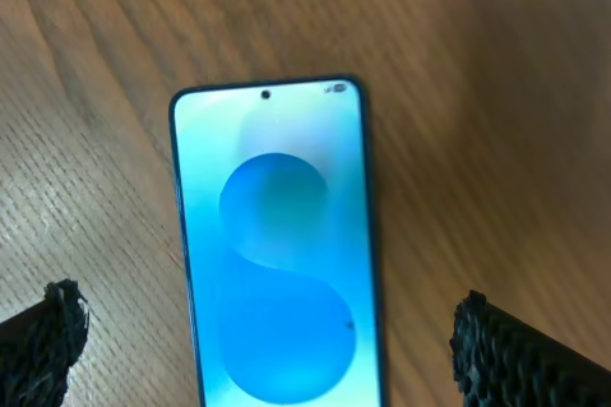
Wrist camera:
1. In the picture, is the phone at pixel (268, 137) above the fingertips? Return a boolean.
True
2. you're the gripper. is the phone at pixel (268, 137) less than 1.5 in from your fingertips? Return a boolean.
False
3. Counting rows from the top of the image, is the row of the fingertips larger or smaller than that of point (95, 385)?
Smaller
